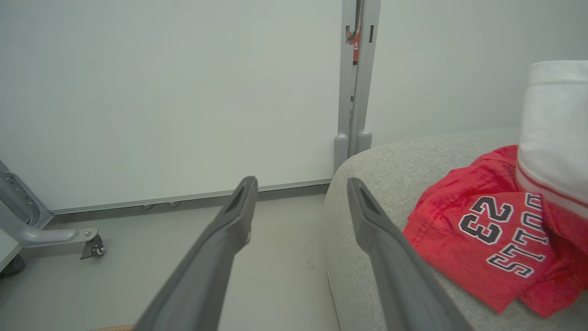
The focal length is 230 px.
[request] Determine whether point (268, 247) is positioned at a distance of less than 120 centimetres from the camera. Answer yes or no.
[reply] yes
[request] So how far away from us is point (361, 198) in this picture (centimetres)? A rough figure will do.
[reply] 9 centimetres
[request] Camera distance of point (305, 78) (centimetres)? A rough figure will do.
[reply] 55 centimetres
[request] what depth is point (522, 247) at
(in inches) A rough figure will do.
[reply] 6 inches
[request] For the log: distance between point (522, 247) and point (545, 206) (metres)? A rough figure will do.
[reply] 0.03 metres
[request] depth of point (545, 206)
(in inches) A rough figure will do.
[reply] 6 inches
